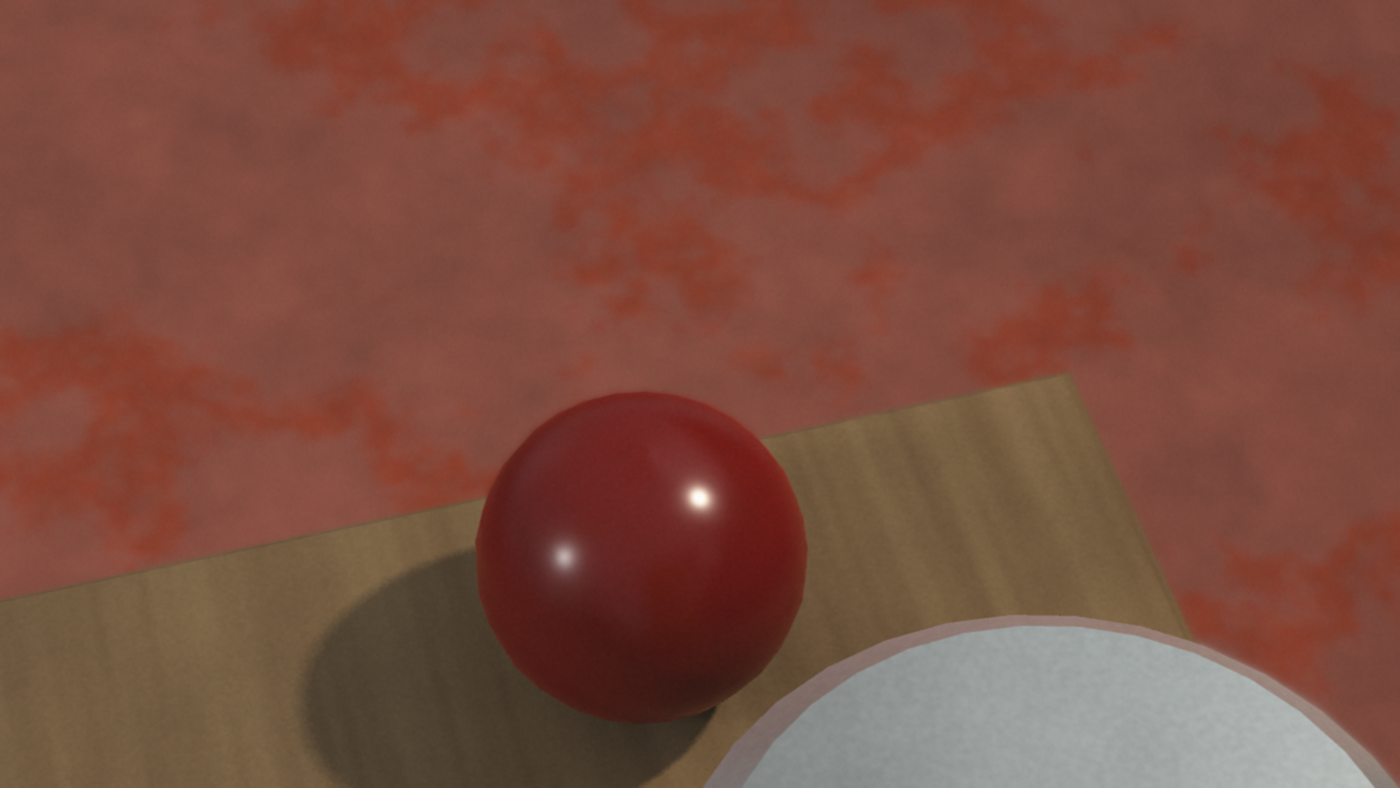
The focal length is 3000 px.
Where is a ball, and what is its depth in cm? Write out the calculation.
Pixel: (641, 557)
Edge pixels: (476, 567), (807, 547)
Size in pixels = √((807 − 476)² + (567 − 547)²) = 332 px
True size ≈ 4.2 cm
Depth = focal length × true size ÷ size in pixels = 3000 × 4.2 ÷ 332 = 38.0 cm
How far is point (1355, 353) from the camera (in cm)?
146.4
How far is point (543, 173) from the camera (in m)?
1.54
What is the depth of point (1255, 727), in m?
0.25
